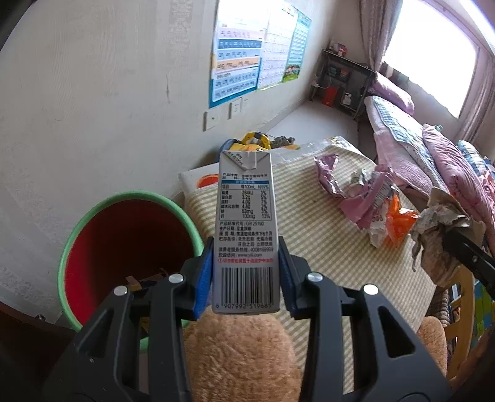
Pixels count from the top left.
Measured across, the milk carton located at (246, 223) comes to 3.7 centimetres.
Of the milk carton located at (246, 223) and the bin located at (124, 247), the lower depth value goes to the milk carton.
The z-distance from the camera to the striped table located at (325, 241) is 30.0 centimetres.
